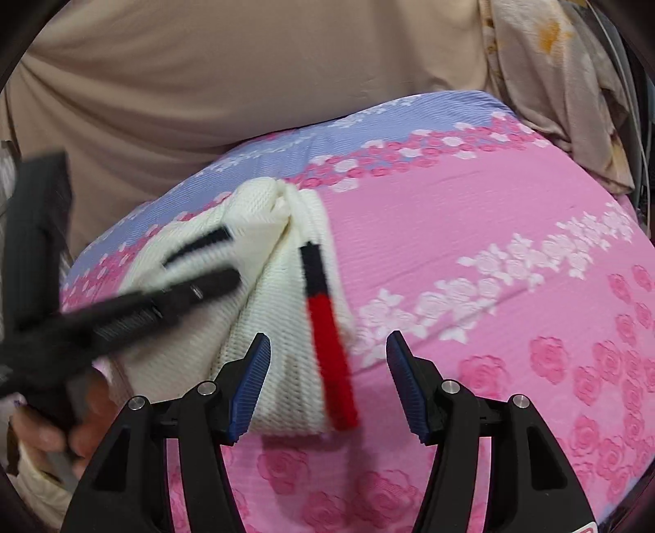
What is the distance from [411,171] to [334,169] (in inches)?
4.63

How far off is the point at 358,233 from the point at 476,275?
0.398 feet

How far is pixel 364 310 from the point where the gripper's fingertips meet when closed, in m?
0.07

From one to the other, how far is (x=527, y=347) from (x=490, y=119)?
0.45 m

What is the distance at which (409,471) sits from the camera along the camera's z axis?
0.10 meters

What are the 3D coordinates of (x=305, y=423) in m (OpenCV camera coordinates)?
(-0.012, 0.089, 0.130)

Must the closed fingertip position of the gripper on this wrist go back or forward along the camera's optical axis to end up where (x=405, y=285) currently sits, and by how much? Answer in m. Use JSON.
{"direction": "forward", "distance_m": 0.062}

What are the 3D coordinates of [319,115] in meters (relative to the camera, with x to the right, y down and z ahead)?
(-0.015, -0.360, 0.502)

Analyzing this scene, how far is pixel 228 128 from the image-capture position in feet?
1.63

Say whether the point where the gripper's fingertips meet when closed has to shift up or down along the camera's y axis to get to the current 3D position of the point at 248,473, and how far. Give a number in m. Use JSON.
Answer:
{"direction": "down", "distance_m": 0.100}

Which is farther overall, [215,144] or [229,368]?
[215,144]

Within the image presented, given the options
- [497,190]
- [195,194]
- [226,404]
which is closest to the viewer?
[226,404]

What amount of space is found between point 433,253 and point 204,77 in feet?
1.84

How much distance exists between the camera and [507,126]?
0.32 m

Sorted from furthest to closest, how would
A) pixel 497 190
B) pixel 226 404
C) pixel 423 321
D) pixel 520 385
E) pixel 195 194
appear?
pixel 195 194
pixel 497 190
pixel 423 321
pixel 520 385
pixel 226 404

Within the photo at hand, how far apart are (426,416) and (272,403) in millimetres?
103

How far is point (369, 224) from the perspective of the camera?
0.26 m

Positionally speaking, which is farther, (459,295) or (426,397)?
(459,295)

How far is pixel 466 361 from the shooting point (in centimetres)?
13.7

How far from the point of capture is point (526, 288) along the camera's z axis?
15.2cm

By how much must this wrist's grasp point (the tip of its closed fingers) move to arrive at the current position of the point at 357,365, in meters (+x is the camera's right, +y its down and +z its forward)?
(0.020, 0.026, 0.031)

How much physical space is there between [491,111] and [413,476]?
1.922 ft

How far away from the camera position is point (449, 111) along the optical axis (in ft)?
1.24

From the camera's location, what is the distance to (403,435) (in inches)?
4.76

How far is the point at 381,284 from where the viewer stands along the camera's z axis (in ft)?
0.66

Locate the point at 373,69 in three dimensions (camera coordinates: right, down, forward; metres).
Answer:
(0.103, -0.439, 0.409)

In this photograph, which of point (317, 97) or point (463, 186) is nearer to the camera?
point (463, 186)
